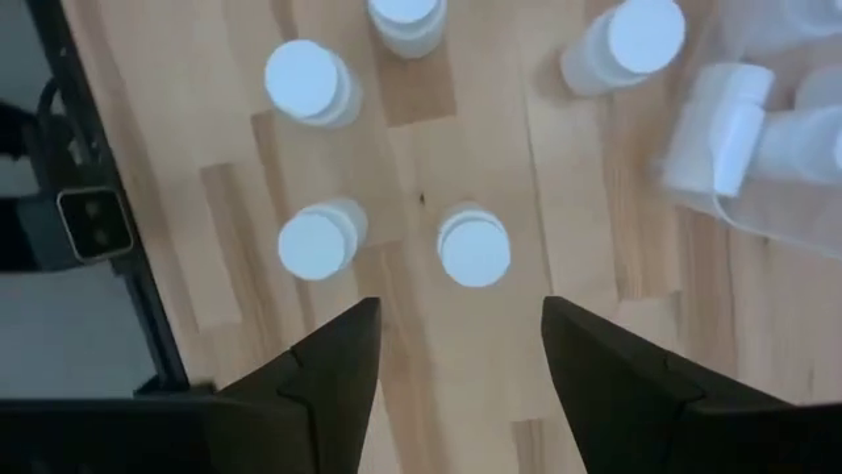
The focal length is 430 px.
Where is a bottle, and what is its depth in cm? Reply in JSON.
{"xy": [475, 252], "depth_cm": 22.1}
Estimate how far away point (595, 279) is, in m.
0.29
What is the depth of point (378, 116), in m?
0.28
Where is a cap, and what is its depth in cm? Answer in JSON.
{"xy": [303, 71], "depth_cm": 20.5}
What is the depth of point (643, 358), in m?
0.07
